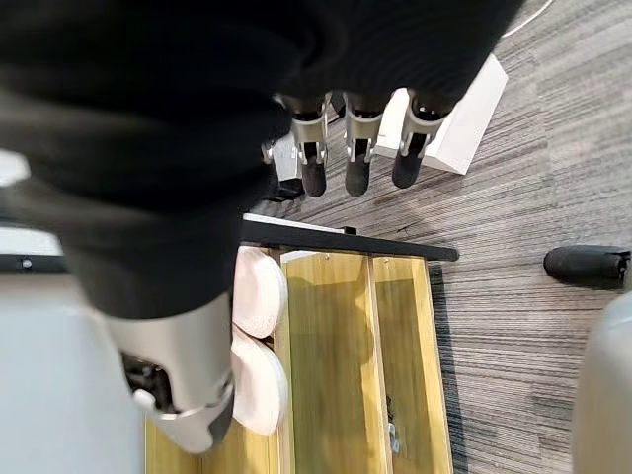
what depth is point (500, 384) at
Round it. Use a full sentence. The camera sees point (500, 384) at a depth of 59 cm.
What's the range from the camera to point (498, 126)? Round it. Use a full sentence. Along the camera's viewing axis, point (498, 126) is 62 cm out.
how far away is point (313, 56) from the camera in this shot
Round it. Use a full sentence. Relative to the camera, point (313, 56) sits at a depth of 5 cm.
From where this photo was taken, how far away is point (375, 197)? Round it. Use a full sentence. The distance between the camera and point (375, 197) comes out to 83 cm.
